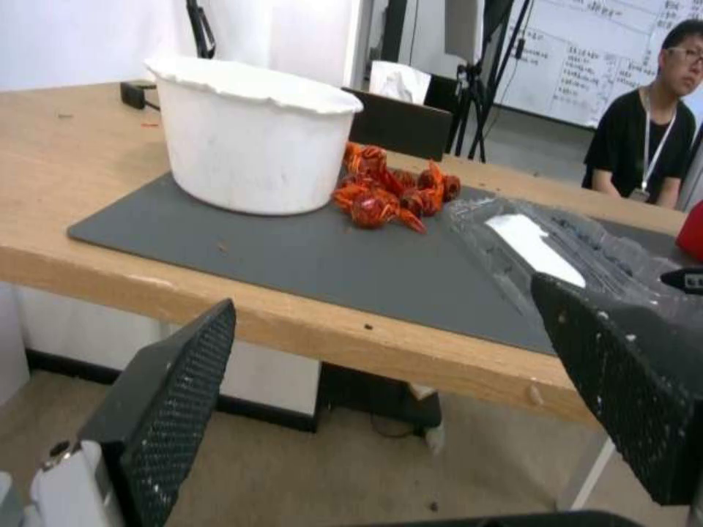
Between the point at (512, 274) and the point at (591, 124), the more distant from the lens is the point at (591, 124).
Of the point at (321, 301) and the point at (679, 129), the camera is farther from the point at (679, 129).
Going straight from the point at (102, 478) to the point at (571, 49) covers 121 in.
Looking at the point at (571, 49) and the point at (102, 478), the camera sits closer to the point at (102, 478).
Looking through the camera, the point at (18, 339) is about 47 in away.
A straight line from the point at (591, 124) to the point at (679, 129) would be 35 in long.
